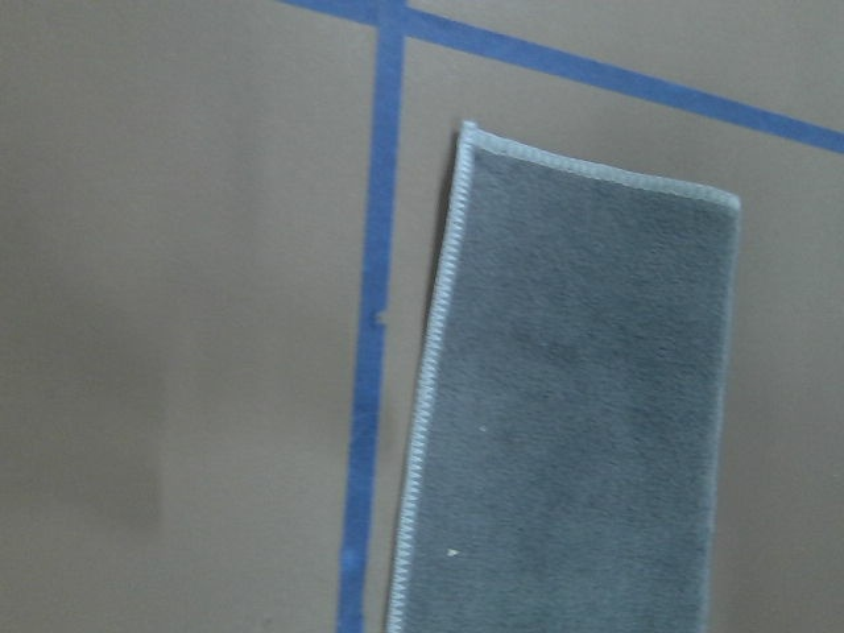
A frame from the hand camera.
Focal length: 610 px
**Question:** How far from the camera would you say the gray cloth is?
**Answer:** It's roughly 235mm from the lens.

